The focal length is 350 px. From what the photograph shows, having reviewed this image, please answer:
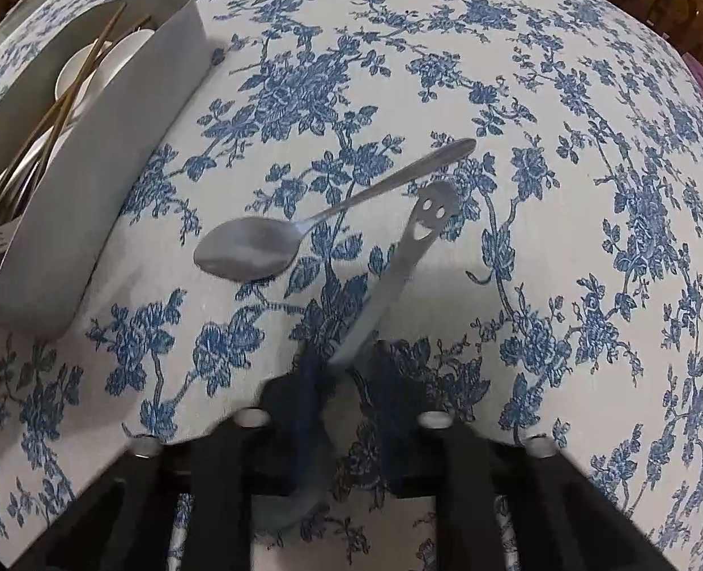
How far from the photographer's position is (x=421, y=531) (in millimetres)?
110

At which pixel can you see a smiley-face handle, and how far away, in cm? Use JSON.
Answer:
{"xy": [402, 254], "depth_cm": 14.3}

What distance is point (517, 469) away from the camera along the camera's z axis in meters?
0.065

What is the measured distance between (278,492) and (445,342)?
0.088 m

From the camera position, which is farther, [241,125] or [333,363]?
[241,125]

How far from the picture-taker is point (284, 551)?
106 millimetres

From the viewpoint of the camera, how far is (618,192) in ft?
0.528

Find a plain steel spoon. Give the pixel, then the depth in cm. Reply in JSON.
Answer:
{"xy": [289, 237], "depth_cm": 14.3}

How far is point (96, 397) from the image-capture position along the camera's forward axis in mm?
119

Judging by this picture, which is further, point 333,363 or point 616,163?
point 616,163

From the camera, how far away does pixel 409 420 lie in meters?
0.081

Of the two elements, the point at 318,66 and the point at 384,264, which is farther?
the point at 318,66

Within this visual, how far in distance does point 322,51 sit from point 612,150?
0.202 metres

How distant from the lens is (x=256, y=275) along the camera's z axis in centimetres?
13.8

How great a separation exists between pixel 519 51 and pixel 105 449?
0.349 meters

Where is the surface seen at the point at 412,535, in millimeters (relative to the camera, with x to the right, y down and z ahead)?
(24, 98, 110)

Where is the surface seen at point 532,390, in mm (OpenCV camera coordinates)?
(76, 44, 128)

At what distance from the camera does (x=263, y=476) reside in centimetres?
6.4

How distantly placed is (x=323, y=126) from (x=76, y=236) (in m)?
0.130

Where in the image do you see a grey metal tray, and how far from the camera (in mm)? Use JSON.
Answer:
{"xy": [130, 124], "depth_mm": 129}
